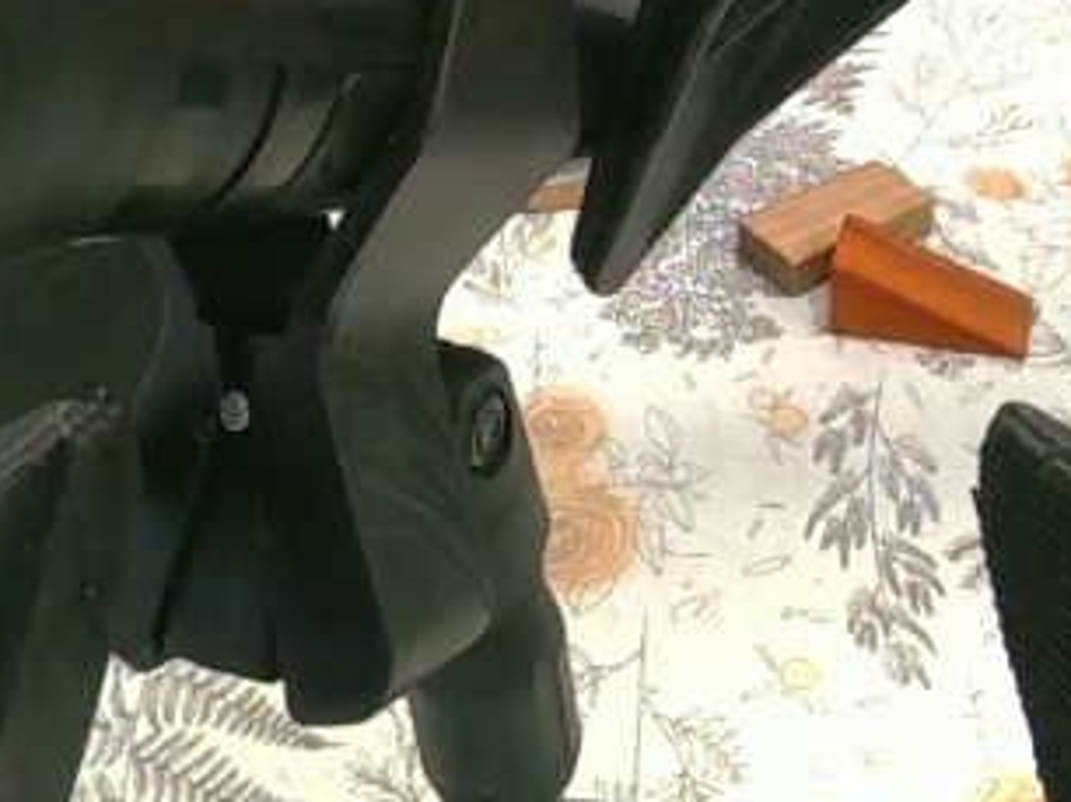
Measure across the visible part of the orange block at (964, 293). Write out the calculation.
Actual span ≈ 6.4 cm
Endpoints: (834, 274), (1035, 304)
Span in pixels = sqrt((1035 - 834)^2 + (304 - 274)^2) = 203 px
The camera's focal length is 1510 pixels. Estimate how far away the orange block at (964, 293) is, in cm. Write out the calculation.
Depth = focal length * actual span / span in pixels = 1510 * 6.4 / 203 = 47.6 cm
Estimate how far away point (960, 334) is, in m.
0.455
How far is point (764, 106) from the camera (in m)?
0.210
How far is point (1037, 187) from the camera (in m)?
0.519
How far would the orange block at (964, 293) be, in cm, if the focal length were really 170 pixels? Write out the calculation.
Depth = focal length * actual span / span in pixels = 170 * 6.4 / 203 = 5.4 cm
